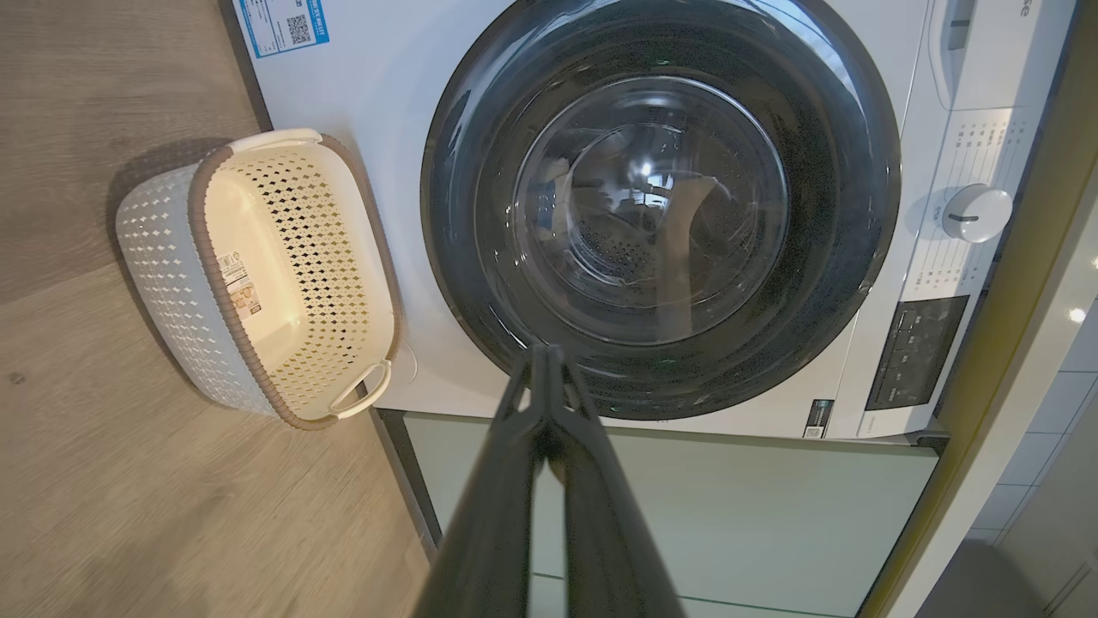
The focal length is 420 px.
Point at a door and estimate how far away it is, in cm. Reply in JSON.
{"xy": [660, 207], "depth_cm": 46.0}
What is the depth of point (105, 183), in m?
0.361
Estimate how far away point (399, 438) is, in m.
0.732
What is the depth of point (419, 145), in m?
0.474
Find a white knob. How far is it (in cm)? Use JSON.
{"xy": [973, 213], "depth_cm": 36.9}
